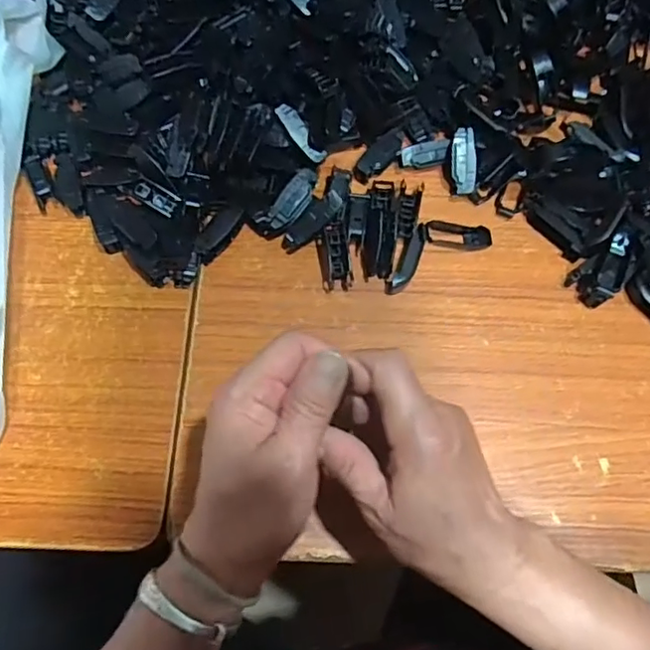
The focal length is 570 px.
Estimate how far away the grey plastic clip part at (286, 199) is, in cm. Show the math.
Opposite edges: (316, 174), (258, 233)
Actual span ~ 6.0 cm
Span in the image = sqrt((316 - 258)**2 + (233 - 174)**2) = 83 px
Distance = focal length * actual span / span in the image = 570 * 6.0 / 83 = 41.2 cm
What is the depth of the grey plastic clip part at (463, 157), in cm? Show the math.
Opposite edges: (463, 128), (463, 195)
Actual span ~ 5.1 cm
Span in the image = 195 - 128 = 67 px
Distance = focal length * actual span / span in the image = 570 * 5.1 / 67 = 43.4 cm
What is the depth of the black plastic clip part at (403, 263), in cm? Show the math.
Opposite edges: (423, 224), (390, 294)
Actual span ~ 5.7 cm
Span in the image = sqrt((423 - 390)**2 + (294 - 224)**2) = 77 px
Distance = focal length * actual span / span in the image = 570 * 5.7 / 77 = 42.2 cm
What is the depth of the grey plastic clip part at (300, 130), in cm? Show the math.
Opposite edges: (279, 105), (321, 162)
Actual span ~ 5.2 cm
Span in the image = sqrt((321 - 279)**2 + (162 - 105)**2) = 71 px
Distance = focal length * actual span / span in the image = 570 * 5.2 / 71 = 41.7 cm
